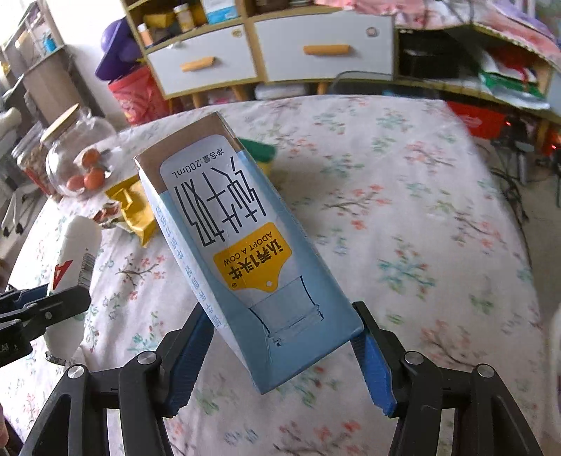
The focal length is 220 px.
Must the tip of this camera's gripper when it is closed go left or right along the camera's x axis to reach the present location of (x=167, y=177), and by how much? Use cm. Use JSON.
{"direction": "left", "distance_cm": 5.0}

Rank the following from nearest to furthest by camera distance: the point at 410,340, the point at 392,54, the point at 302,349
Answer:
the point at 302,349
the point at 410,340
the point at 392,54

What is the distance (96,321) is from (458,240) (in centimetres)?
37.2

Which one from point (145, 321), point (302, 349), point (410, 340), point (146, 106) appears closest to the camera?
point (302, 349)

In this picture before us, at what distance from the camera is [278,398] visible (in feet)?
0.482

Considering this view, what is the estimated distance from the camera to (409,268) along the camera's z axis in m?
0.161

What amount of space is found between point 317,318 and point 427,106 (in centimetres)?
30.6

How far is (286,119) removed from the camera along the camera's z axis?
268 mm

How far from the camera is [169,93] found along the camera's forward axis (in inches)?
27.19

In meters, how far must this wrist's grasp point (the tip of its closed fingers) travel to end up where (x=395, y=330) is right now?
0.085

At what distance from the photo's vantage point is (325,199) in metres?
0.210

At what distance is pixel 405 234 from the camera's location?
0.572 ft

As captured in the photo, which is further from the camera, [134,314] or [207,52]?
[207,52]

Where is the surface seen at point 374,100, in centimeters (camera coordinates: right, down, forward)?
(12.2, -17.5, 25.4)

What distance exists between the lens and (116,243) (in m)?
0.265

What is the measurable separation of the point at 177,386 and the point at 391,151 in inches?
10.00

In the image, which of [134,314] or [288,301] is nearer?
[288,301]

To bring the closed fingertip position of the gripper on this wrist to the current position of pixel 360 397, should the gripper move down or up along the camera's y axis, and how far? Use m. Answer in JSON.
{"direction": "down", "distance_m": 0.078}

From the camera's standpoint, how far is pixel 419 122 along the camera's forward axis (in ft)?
0.722

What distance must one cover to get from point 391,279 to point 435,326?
5.0cm

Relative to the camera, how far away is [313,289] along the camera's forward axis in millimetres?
92

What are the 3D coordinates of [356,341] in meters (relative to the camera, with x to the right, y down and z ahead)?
(0.034, 0.047, 0.096)

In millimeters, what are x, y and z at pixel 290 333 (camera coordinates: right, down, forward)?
(4, 37, 86)

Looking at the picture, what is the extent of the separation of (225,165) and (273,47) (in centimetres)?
63.0

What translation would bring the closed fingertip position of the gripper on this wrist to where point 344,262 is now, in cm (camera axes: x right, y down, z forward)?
(4.8, -1.7, 4.8)

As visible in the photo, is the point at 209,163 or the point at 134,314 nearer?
the point at 209,163

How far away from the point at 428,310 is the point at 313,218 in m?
0.121
